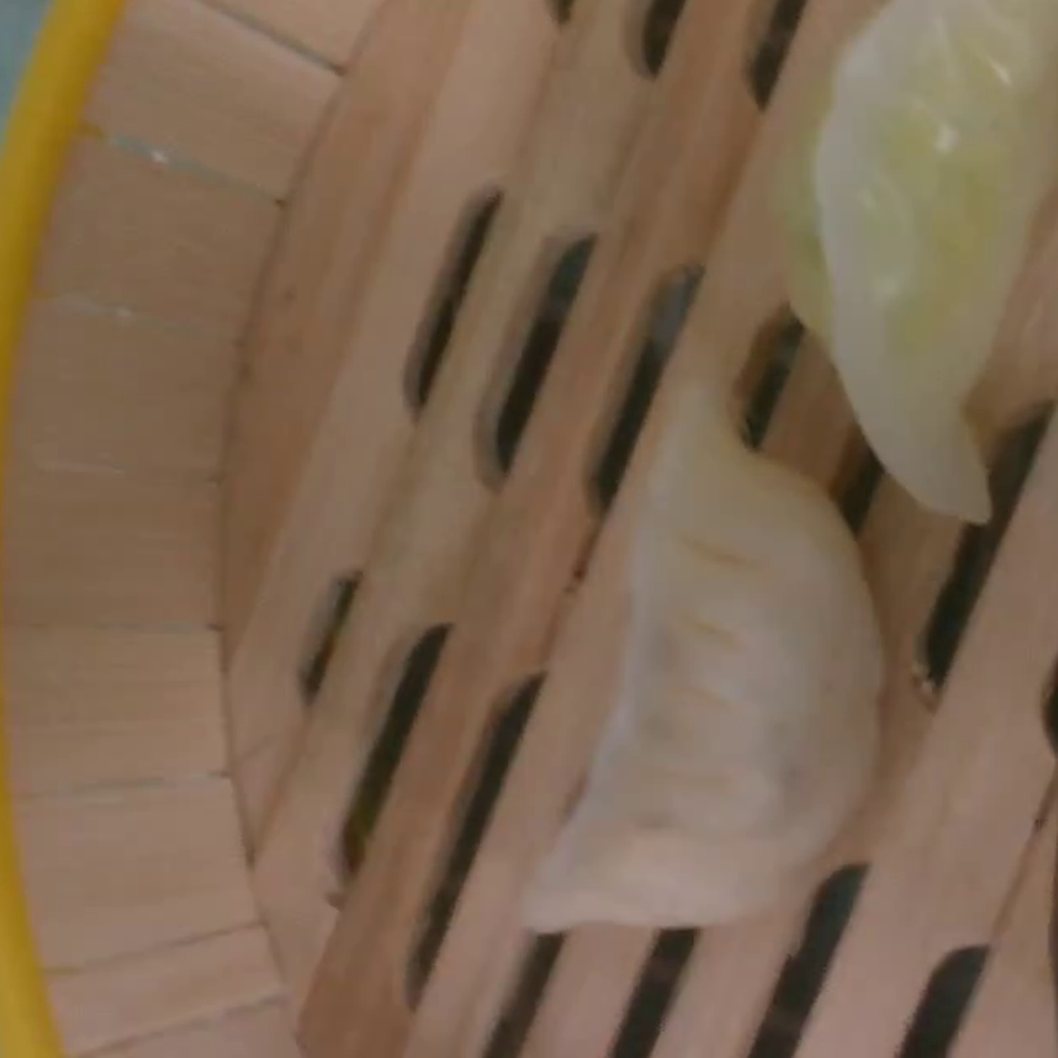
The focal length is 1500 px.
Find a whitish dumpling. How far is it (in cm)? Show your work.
Position in the image: (729, 779)
Endpoints: (673, 925), (804, 477)
Apparent size = √((804 − 673)² + (925 − 477)²) = 467 px
Actual size ≈ 4.9 cm
Depth = focal length × actual size ÷ apparent size = 1500 × 4.9 ÷ 467 = 15.7 cm
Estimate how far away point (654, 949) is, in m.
0.162
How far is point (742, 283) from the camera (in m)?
0.165
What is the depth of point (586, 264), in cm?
17.4
